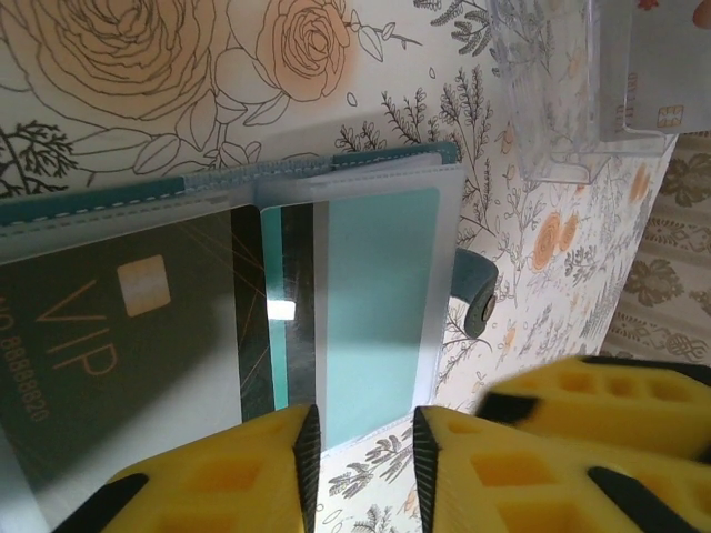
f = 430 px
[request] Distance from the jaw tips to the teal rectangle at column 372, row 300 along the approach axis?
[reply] Measured along the approach axis, the fingertips are short of the teal rectangle at column 372, row 300 by 4.1 cm.
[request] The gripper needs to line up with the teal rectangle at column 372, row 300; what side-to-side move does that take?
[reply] Lining my fingers up with the teal rectangle at column 372, row 300 takes a sideways move of 0.2 cm right.
